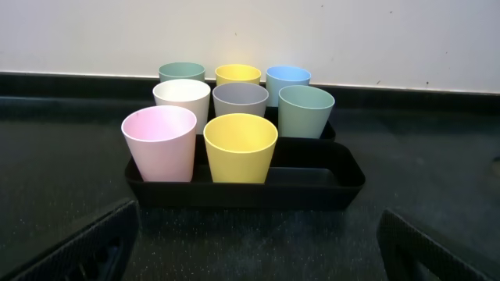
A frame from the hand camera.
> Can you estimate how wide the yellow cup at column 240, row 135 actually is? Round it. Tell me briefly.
Maybe 3 inches.
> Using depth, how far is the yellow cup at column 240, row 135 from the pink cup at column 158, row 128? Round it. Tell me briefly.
About 4 inches.
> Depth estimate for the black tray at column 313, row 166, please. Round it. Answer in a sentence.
The depth is 13 inches.
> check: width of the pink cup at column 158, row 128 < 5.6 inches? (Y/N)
Y
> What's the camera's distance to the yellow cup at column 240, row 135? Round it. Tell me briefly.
About 11 inches from the camera.
